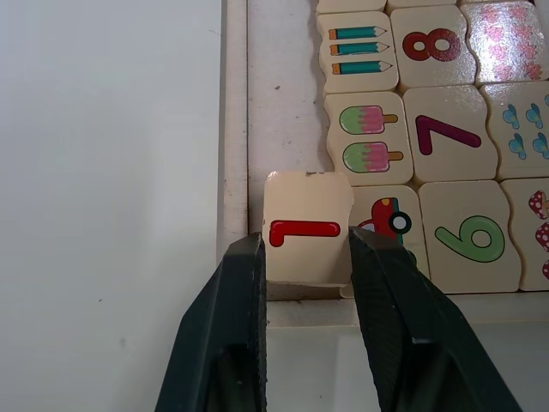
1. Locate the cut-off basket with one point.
Not found.
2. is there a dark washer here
No.
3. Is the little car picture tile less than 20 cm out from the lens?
Yes.
